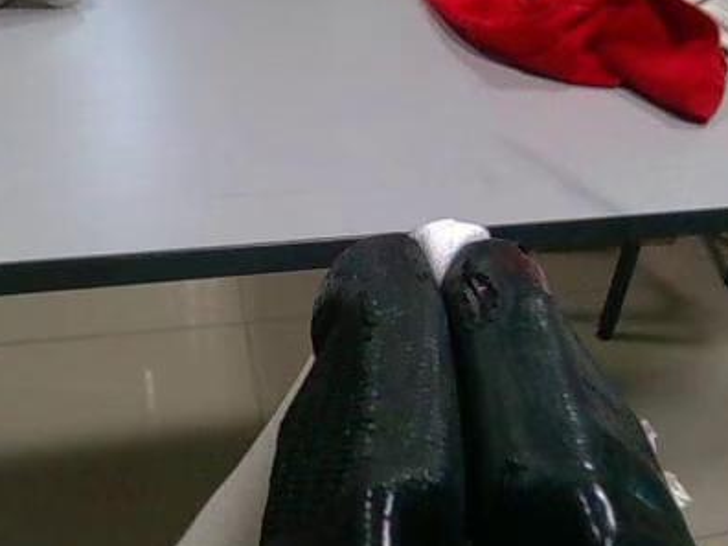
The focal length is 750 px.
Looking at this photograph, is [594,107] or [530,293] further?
[594,107]

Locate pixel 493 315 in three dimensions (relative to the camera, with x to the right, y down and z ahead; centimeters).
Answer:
(1.3, 0.4, 7.5)

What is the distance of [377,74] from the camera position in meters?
0.49

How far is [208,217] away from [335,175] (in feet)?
0.24

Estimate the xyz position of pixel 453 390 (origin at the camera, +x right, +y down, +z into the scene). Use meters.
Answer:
(0.008, 0.010, 0.068)

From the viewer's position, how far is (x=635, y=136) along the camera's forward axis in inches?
17.12

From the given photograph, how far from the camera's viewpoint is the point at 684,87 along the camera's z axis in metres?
0.46

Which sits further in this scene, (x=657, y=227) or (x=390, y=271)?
(x=657, y=227)

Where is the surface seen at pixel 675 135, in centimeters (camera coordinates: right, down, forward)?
(18.7, -8.2, 44.2)

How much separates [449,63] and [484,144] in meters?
0.13

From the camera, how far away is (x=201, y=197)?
1.125ft

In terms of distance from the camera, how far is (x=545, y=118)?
17.66 inches

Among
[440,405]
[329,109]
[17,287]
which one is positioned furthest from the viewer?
[329,109]

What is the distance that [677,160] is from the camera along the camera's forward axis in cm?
41.3

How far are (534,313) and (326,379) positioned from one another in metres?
0.02

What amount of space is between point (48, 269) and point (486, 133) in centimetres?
24.5

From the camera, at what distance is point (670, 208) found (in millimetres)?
367

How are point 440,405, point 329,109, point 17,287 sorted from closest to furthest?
point 440,405 → point 17,287 → point 329,109

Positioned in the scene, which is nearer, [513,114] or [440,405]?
[440,405]

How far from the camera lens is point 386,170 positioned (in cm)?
38.0

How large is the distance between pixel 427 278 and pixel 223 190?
0.907 feet

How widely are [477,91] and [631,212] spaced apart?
158 mm

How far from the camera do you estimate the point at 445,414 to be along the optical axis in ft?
0.21
